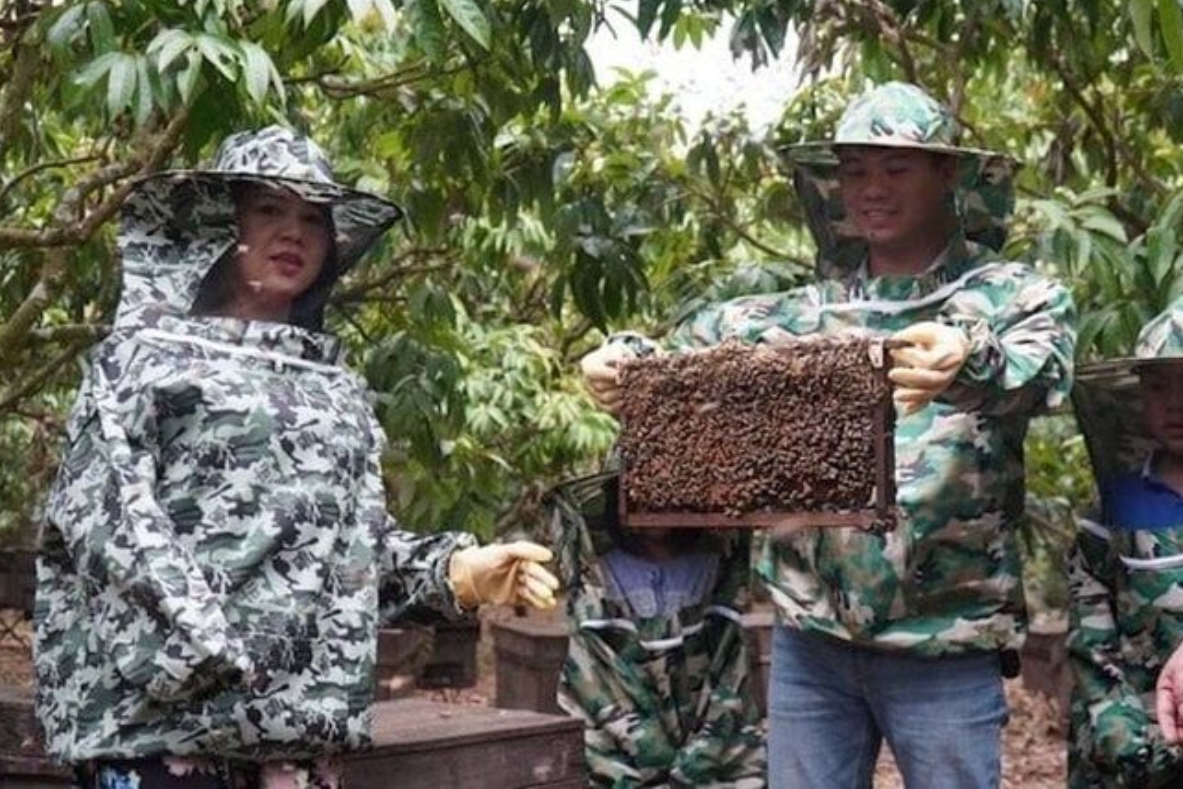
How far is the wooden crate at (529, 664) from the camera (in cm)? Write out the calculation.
Opposite edges: (529, 616), (530, 711)
Actual size ≈ 32.8 cm
Size in the image = sqrt((530 - 529)^2 + (711 - 616)^2) = 95 px
Focal length ≈ 1880 px
Depth = focal length * actual size / size in the image = 1880 * 32.8 / 95 = 649.1 cm
